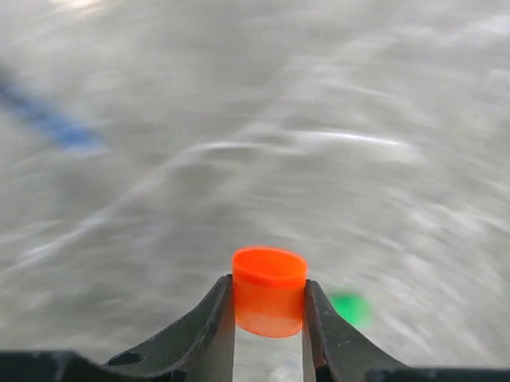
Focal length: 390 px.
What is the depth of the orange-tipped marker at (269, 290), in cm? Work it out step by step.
Real size ~ 3.3 cm
Endpoints: (269, 247), (269, 336)
Size in the image = 336 - 247 = 89 px
Depth = focal length * real size / size in the image = 390 * 3.3 / 89 = 14.5 cm
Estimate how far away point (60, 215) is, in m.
0.185
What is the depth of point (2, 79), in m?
0.155
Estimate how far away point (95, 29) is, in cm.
16.4
